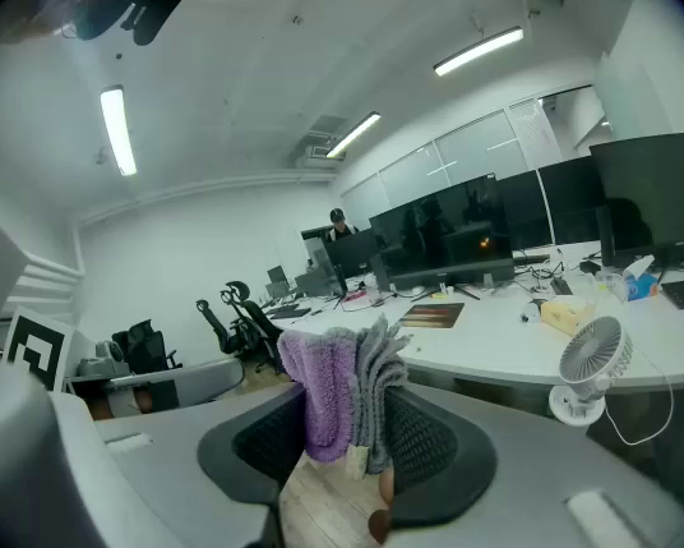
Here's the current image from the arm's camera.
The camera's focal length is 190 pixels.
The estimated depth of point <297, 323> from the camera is 49.5in.
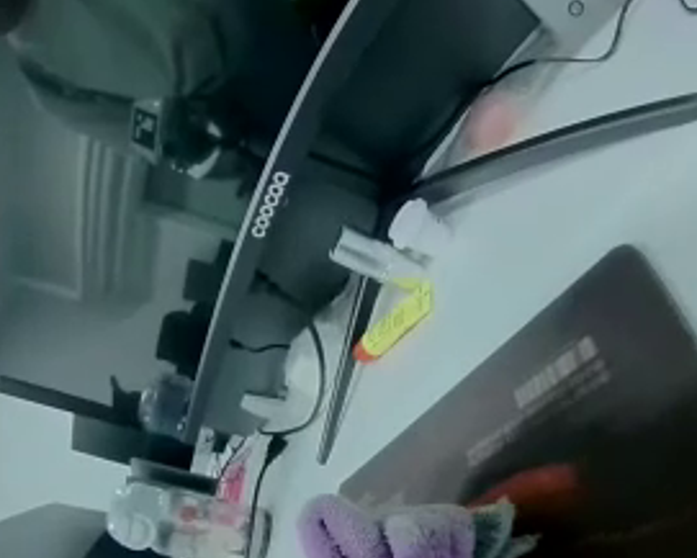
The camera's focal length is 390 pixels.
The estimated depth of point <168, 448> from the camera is 39.4in.
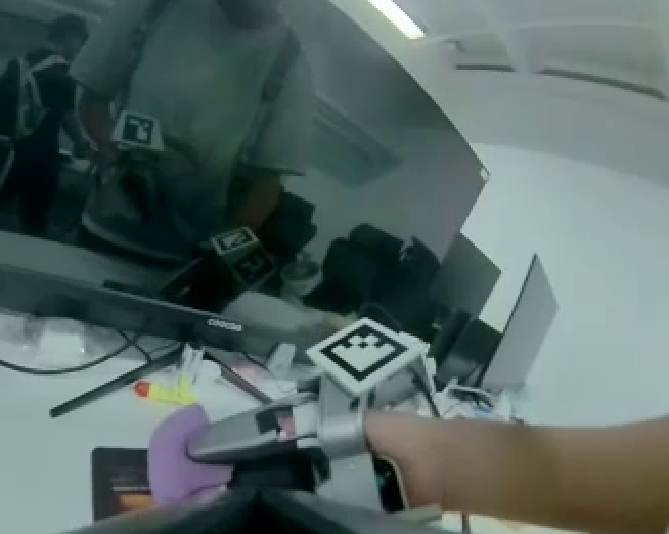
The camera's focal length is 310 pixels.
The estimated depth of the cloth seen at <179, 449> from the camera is 7.6in.
